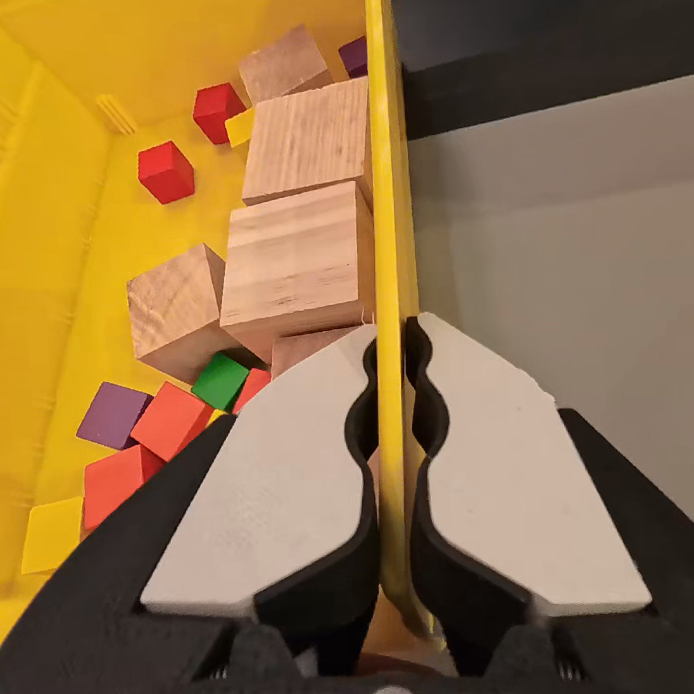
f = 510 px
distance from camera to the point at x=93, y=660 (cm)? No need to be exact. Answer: 6
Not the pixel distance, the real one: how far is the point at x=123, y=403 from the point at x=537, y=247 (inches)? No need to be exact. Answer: 7
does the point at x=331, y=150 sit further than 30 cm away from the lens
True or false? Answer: false
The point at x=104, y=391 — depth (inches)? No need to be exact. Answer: 9
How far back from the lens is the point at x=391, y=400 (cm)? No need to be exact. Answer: 11
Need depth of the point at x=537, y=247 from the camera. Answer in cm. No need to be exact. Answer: 21
